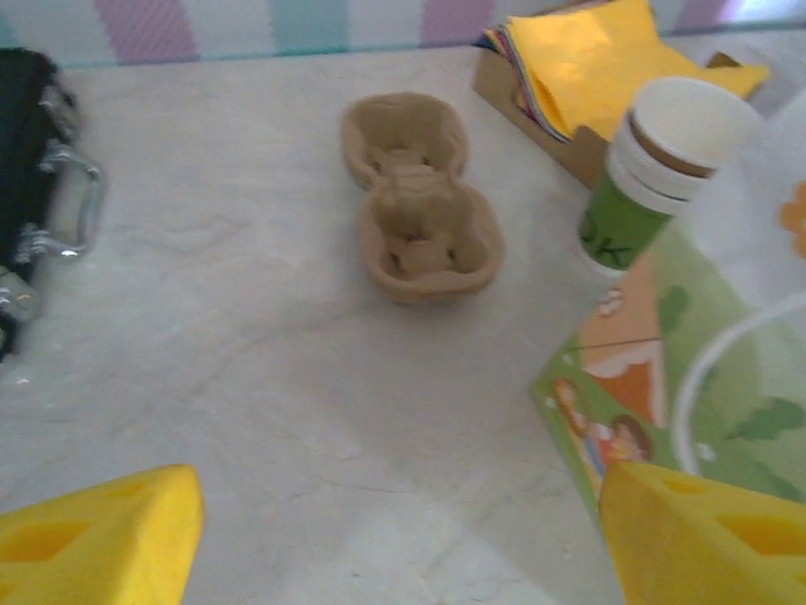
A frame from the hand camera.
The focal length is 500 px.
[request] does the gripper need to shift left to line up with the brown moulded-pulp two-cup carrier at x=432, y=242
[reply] no
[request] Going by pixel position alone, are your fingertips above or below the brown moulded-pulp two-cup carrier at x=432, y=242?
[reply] below
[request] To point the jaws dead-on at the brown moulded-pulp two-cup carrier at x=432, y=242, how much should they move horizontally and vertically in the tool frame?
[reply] right by 3.1 cm, down by 6.4 cm
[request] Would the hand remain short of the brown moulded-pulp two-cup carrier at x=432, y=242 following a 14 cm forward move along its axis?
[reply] yes
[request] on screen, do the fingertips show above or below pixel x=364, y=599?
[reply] above
